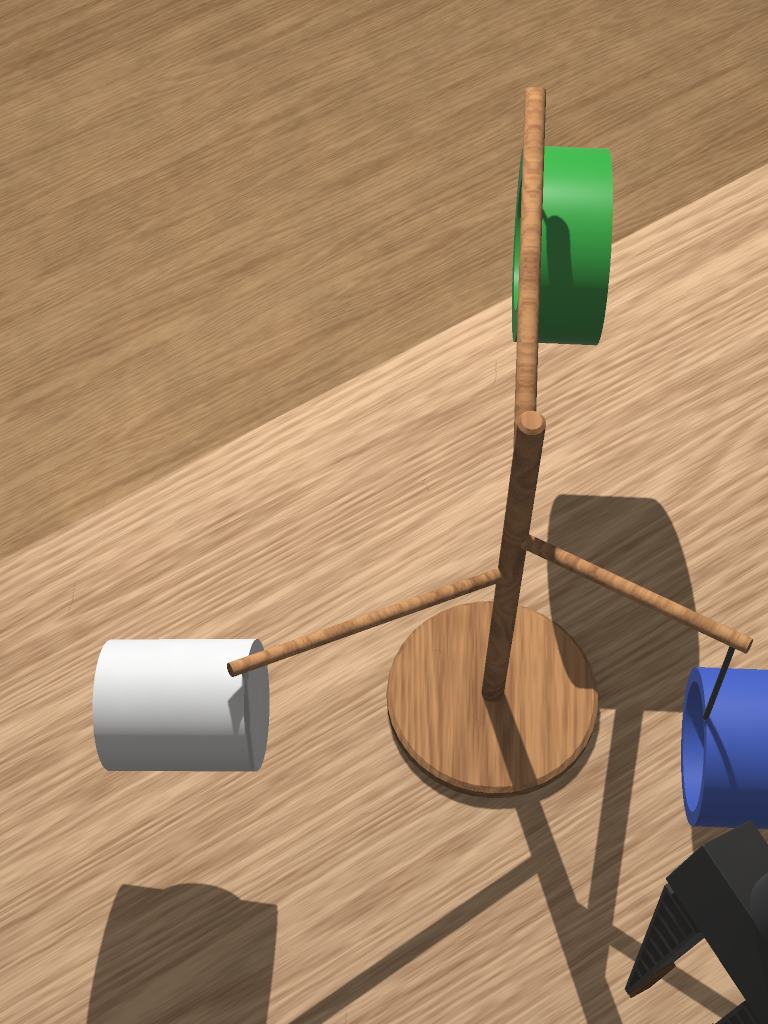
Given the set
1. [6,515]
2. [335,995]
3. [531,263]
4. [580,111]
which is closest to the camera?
[531,263]

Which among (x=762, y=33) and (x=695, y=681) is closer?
(x=695, y=681)

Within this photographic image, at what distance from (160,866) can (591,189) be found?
0.479 metres

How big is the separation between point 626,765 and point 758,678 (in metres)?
0.136

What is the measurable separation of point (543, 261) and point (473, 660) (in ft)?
0.945

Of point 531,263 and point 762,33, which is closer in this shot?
point 531,263

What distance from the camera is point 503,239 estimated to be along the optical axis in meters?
2.329

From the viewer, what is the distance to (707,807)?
106.1 centimetres

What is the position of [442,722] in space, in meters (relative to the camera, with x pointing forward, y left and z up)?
(1.178, -0.037, -0.132)

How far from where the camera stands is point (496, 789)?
1157mm

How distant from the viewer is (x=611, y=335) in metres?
1.351

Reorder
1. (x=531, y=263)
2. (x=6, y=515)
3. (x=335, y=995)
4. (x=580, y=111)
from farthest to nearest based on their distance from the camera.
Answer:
(x=580, y=111) > (x=6, y=515) > (x=335, y=995) > (x=531, y=263)

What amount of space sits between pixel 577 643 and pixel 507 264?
116.6cm

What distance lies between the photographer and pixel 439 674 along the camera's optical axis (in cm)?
119.5

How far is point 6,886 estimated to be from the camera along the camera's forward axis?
1134mm

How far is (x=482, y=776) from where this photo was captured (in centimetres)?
116.0

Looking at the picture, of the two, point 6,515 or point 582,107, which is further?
point 582,107

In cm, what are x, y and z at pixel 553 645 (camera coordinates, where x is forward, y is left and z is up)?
(120.7, -10.9, -8.6)

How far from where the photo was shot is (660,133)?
242.2 cm

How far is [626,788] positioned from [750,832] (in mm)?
293

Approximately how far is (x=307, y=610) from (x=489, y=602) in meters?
0.120

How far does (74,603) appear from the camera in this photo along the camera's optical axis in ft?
4.048

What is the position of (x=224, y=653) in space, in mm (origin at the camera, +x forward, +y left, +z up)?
(1005, 85, -76)
